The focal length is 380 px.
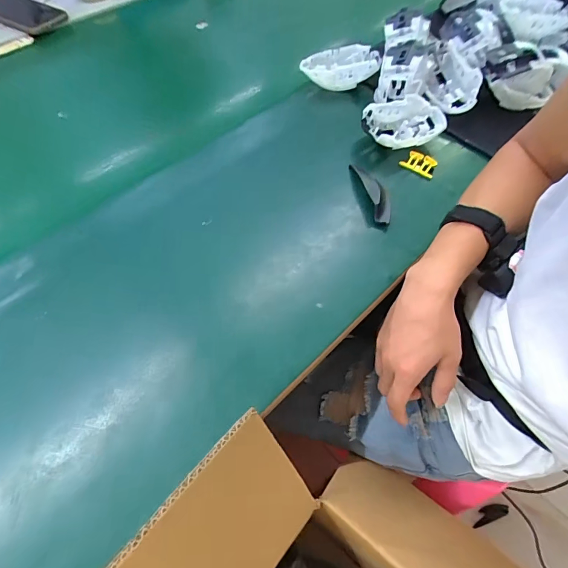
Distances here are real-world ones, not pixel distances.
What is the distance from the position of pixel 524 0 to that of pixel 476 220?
0.522 meters

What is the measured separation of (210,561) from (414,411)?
0.277m

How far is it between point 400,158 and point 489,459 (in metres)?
0.382

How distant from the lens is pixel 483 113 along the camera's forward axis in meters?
0.550

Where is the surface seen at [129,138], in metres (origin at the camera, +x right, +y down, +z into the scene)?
(-0.298, -0.280, 0.737)

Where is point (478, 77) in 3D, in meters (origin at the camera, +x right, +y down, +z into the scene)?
(0.274, -0.291, 0.542)

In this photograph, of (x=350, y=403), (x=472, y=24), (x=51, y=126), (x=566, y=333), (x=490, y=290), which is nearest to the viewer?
(x=566, y=333)

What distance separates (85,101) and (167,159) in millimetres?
171

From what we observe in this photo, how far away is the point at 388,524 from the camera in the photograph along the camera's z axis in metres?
0.406

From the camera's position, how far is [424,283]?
38.4cm

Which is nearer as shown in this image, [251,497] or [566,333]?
[566,333]

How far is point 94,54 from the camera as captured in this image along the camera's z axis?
673 millimetres

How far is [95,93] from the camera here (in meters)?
0.685

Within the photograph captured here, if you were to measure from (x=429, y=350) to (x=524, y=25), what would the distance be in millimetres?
604

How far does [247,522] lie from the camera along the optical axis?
417 mm

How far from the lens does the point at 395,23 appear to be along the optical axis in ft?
1.948

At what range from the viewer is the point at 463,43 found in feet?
1.905

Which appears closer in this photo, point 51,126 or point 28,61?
point 28,61

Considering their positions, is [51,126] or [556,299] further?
[51,126]

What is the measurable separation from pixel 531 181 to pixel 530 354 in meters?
0.218

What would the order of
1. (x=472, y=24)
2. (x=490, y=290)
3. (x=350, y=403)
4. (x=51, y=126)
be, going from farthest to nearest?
(x=51, y=126)
(x=472, y=24)
(x=350, y=403)
(x=490, y=290)

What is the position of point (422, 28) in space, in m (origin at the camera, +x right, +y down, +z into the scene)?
(0.211, -0.390, 0.584)

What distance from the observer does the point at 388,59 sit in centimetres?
54.2
